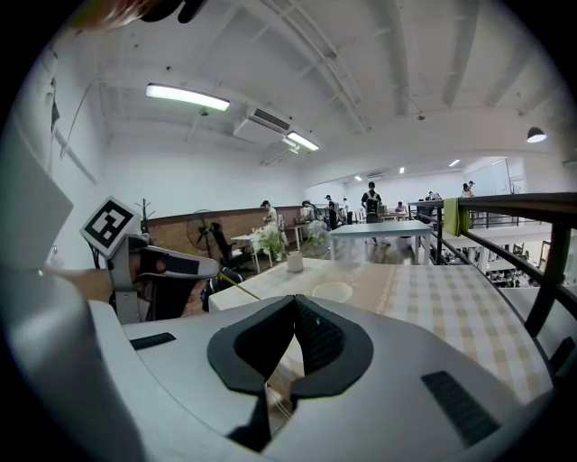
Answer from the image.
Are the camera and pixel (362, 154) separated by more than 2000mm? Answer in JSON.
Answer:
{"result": true}
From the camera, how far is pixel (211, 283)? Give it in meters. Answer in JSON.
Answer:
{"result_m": 0.962}
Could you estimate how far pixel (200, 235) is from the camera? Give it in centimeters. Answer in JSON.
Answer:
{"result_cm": 210.5}
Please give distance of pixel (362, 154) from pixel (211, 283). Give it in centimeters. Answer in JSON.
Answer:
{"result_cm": 431.3}
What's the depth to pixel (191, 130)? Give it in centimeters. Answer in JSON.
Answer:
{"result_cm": 179.9}
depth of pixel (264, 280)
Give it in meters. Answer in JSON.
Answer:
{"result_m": 0.619}
